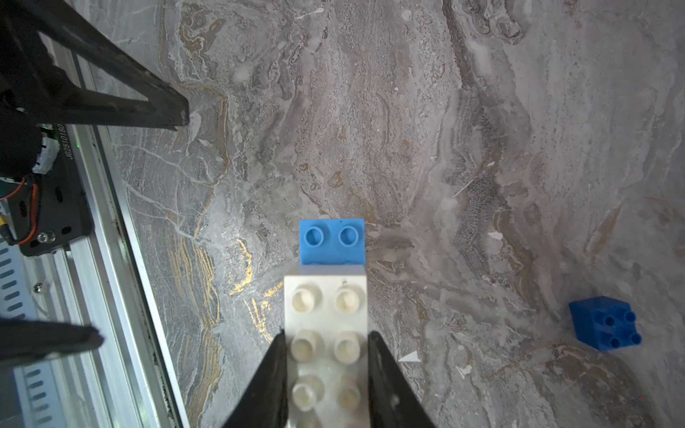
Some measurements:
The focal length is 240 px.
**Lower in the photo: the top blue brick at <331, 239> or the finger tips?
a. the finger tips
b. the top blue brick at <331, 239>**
a. the finger tips

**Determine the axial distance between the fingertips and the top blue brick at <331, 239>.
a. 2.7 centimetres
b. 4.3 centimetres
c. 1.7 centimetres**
a. 2.7 centimetres

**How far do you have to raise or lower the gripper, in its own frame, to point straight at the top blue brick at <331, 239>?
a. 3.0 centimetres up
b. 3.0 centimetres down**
a. 3.0 centimetres up

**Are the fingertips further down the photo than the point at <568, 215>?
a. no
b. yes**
b. yes

